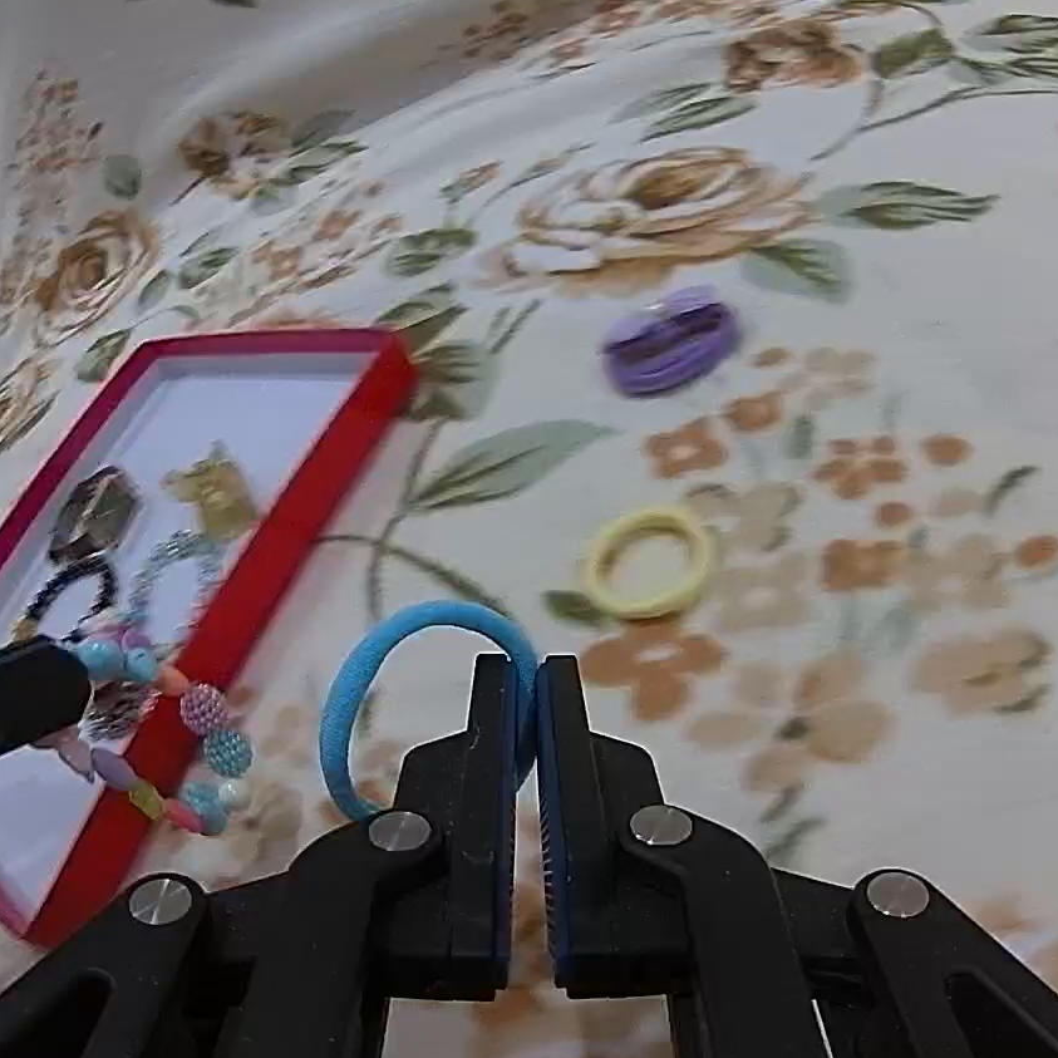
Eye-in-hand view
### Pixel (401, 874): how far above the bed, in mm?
113 mm

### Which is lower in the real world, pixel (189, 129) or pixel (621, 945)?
pixel (189, 129)

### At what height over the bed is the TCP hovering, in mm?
72 mm

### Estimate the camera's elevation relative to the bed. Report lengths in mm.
182 mm

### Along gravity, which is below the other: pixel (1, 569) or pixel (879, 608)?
pixel (879, 608)

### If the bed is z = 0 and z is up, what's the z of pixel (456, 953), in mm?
113 mm

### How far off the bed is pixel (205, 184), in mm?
38 mm

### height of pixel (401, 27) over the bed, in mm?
74 mm

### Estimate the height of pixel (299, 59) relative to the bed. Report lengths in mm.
88 mm

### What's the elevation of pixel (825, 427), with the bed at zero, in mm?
0 mm

